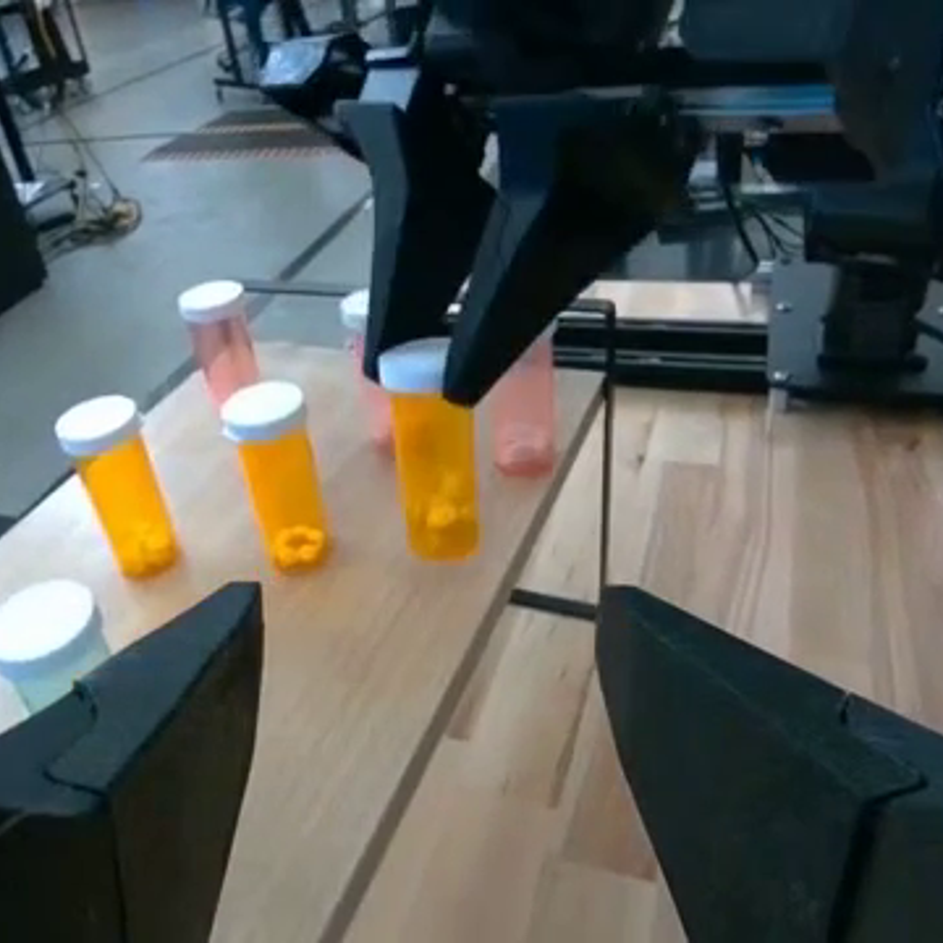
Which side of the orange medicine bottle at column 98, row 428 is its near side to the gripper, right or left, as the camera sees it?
right
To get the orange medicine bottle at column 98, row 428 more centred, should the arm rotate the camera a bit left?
yes
